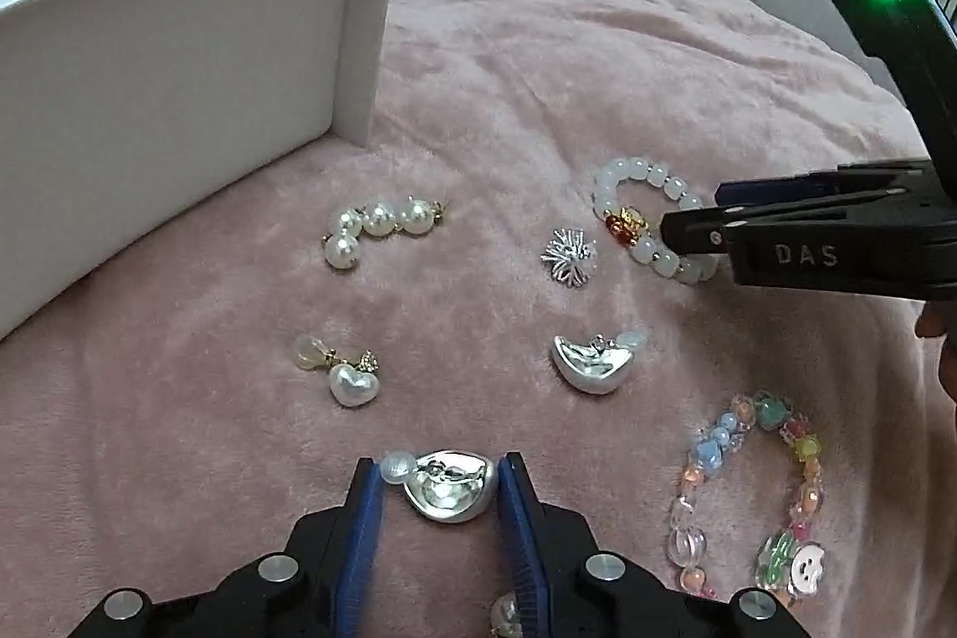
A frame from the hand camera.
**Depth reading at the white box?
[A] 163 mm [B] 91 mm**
[B] 91 mm

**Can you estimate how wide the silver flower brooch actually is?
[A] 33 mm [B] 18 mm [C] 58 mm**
[B] 18 mm

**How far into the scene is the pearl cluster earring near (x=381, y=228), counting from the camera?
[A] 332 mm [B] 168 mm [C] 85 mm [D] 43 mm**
[B] 168 mm

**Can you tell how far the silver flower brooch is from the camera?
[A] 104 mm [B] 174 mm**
[B] 174 mm

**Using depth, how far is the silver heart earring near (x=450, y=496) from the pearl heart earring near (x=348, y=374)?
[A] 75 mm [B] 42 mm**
[B] 42 mm

